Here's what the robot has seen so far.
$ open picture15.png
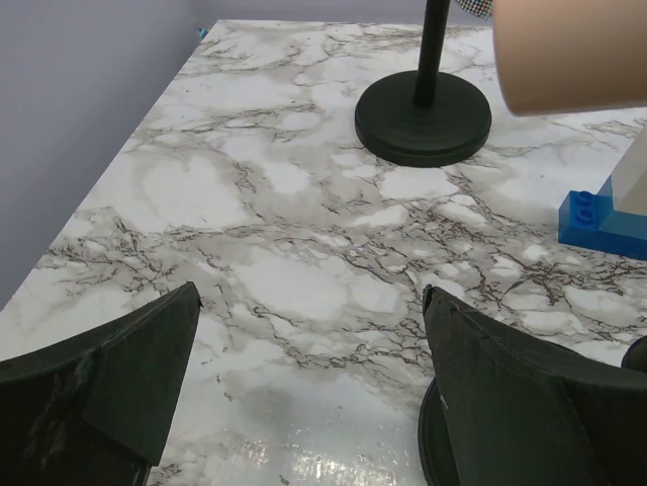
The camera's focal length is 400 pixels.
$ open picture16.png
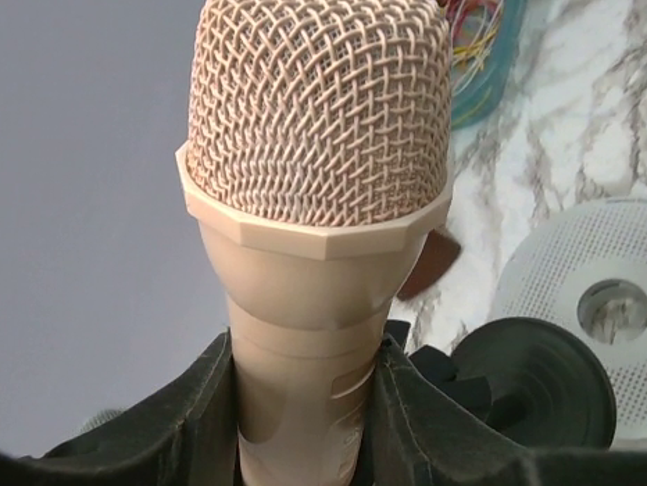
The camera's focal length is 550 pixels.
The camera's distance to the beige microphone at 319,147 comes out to 75 millimeters.
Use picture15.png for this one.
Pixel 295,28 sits 465 millimeters from the camera.
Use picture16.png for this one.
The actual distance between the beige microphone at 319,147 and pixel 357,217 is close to 12 millimeters.
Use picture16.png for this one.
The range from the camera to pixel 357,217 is 80 millimeters.
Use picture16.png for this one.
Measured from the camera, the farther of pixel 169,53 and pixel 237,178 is pixel 169,53.
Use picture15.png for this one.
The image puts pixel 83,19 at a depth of 347 millimeters.
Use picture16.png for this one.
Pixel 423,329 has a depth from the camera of 598 millimeters.
